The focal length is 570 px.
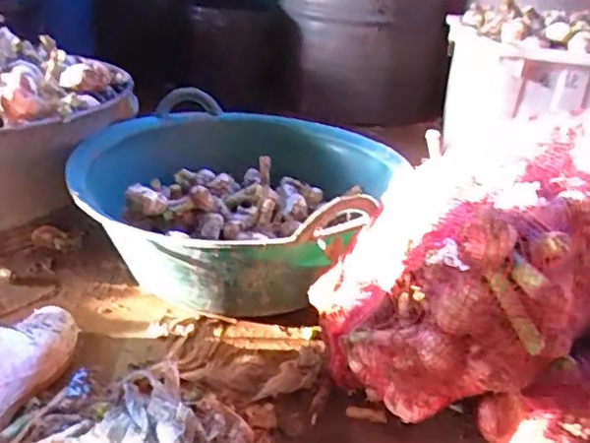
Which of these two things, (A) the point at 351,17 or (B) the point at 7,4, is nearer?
(B) the point at 7,4

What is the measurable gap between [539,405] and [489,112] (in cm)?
92.5

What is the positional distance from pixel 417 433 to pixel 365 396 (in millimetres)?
74

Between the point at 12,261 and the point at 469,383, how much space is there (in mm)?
713

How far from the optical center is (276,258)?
724 mm

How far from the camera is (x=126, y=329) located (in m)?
0.800

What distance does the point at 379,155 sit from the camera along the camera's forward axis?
1.037 metres

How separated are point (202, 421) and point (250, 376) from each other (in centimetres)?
12.2

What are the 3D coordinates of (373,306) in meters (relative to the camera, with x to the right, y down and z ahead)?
(0.084, 0.091, 0.611)

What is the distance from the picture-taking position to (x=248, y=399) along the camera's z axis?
69.4 cm

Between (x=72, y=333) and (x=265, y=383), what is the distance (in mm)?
254

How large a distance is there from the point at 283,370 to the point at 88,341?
269mm

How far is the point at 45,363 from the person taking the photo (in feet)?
2.136

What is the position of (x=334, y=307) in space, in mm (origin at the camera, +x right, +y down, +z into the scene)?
(47, 101, 671)

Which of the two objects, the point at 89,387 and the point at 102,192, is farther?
the point at 102,192

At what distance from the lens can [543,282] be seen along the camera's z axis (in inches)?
18.56

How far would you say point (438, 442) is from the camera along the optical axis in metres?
0.665

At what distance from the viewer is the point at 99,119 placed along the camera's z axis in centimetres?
93.9

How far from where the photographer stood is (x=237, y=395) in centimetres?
69.6

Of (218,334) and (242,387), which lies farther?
(218,334)

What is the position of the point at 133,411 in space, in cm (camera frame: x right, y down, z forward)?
(-16.2, 19.1, 57.1)

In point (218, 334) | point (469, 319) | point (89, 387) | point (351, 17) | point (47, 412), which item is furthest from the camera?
point (351, 17)

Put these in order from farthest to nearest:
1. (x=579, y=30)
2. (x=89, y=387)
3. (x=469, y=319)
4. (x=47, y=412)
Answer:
1. (x=579, y=30)
2. (x=89, y=387)
3. (x=47, y=412)
4. (x=469, y=319)
